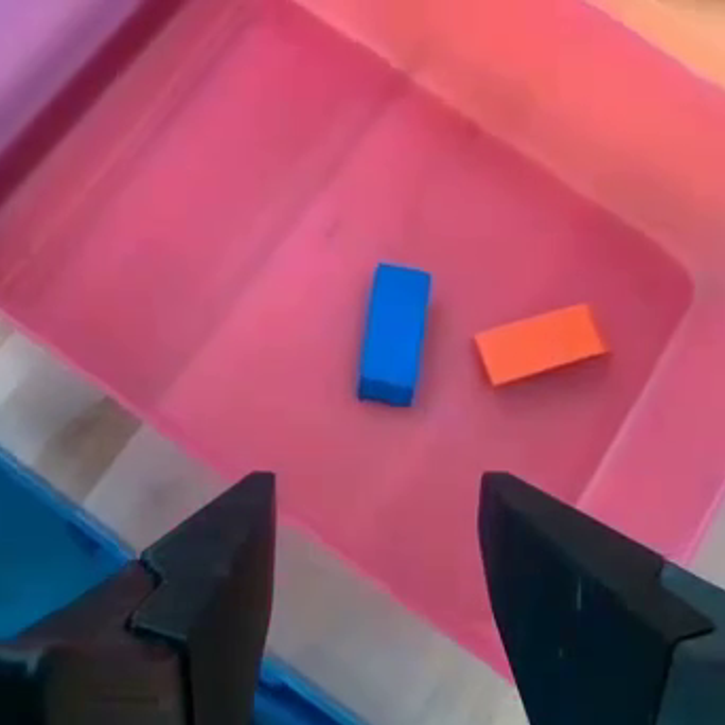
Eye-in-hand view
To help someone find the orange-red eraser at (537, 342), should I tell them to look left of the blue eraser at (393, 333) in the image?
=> no
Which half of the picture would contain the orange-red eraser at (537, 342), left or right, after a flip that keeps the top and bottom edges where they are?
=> left
